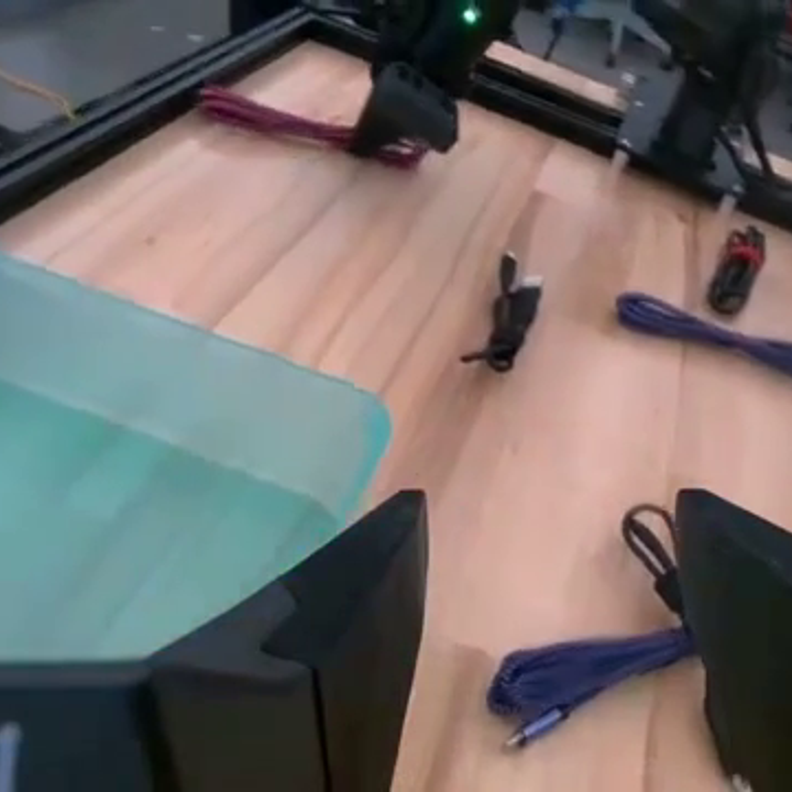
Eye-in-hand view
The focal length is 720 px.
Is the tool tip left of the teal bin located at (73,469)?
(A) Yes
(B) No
B
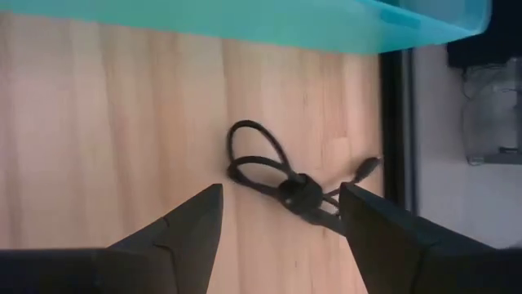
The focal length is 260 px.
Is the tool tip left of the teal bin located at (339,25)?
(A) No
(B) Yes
B
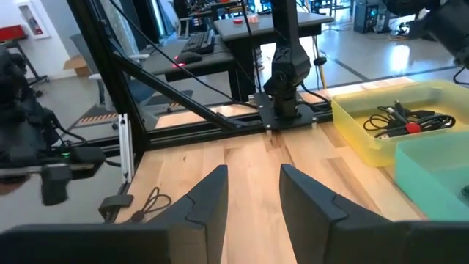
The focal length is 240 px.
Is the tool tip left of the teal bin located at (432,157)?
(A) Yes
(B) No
A
